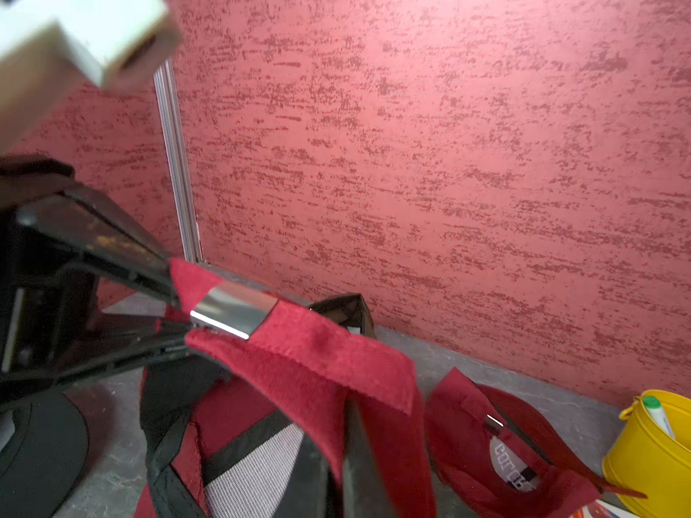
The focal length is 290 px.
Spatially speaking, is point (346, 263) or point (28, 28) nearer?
point (28, 28)

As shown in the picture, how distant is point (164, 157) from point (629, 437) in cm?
100.6

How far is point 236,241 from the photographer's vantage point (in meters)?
0.781

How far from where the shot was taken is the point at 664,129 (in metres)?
0.359

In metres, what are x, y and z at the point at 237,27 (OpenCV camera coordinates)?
(-0.213, -0.425, 0.559)

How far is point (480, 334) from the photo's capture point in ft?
1.823

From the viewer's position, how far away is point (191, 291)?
0.104m

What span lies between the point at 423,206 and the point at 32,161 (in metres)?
0.486

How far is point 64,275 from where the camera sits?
9.0cm

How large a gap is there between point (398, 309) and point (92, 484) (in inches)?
20.57

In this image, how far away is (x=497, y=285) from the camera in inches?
20.01

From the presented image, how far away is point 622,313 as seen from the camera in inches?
17.51

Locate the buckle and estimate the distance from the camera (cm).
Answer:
[232,310], 10.2 cm

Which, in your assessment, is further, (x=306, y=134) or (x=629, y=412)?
(x=306, y=134)

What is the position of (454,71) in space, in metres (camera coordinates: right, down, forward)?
(0.159, -0.256, 0.427)

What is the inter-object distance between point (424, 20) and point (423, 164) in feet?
0.621

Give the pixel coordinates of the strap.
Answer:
(321, 359)

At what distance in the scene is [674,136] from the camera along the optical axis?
35.8 cm

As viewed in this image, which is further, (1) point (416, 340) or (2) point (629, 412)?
(1) point (416, 340)
